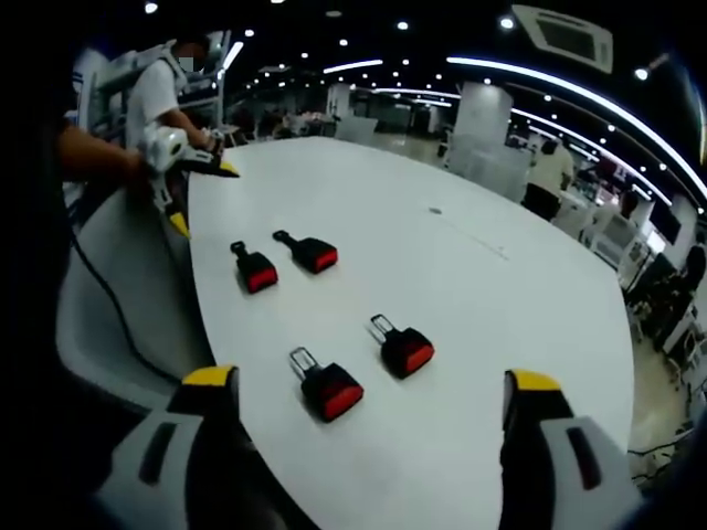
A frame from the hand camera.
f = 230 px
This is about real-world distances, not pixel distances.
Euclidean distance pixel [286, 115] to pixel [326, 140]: 4.36 m
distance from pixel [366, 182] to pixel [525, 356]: 0.70 m
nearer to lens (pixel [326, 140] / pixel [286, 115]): pixel [326, 140]
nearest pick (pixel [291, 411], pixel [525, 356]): pixel [291, 411]
